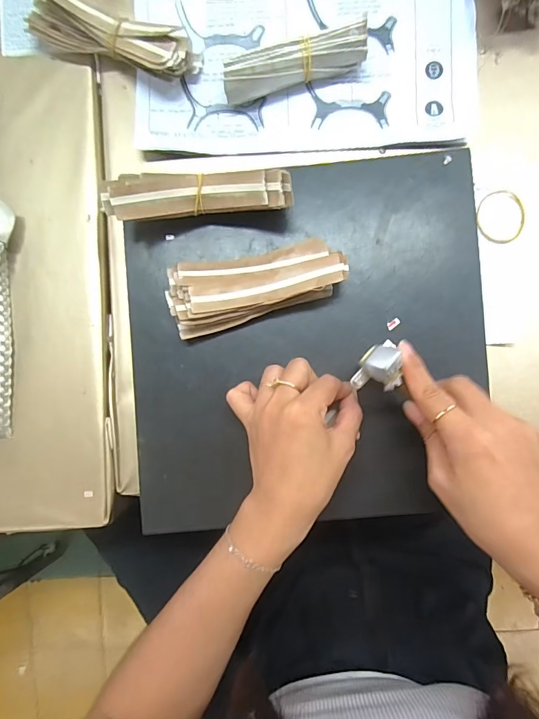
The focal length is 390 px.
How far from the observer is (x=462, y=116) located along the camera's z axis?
0.362m

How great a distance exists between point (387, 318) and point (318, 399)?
11.0 centimetres

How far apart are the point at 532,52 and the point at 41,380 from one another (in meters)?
0.532

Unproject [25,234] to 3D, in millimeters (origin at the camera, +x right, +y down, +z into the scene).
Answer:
(-218, -111, 374)

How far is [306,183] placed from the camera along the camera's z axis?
0.346m

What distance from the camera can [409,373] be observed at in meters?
0.269

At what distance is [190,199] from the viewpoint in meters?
0.325

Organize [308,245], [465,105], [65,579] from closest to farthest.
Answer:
[308,245] < [465,105] < [65,579]

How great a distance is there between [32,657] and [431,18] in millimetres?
1523

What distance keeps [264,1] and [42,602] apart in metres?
1.351

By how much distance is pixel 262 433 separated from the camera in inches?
11.05

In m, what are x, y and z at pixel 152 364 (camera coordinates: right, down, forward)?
(-0.099, 0.005, 0.342)

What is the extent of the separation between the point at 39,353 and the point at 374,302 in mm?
300

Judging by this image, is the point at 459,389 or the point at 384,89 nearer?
the point at 459,389

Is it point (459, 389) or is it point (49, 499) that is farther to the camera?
point (49, 499)

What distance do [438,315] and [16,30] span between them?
17.97 inches

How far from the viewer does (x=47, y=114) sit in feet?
1.256

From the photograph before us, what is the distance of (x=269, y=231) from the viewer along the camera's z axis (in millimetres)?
347

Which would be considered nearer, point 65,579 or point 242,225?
point 242,225

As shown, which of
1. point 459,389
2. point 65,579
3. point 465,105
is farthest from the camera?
point 65,579

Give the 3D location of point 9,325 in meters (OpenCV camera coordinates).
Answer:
(-0.233, -0.030, 0.368)

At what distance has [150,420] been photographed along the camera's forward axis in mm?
339

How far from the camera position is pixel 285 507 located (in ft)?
0.857
